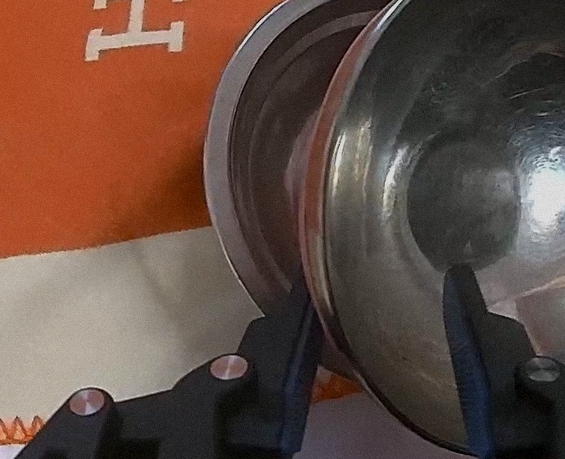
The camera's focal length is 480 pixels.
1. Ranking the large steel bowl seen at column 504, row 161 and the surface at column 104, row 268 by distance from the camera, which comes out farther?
surface at column 104, row 268
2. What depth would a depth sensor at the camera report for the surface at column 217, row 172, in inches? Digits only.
5.5
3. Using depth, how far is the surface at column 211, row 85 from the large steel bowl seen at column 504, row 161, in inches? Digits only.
4.8
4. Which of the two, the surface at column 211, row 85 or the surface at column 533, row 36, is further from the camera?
surface at column 211, row 85
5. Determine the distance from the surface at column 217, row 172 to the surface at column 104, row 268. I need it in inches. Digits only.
2.8
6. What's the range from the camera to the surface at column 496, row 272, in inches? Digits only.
5.6
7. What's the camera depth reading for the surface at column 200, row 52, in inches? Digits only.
7.8
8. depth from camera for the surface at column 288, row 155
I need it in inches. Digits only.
6.0
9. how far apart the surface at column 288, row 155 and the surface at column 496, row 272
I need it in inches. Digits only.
3.0
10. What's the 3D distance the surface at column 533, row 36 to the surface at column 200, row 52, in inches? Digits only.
5.4
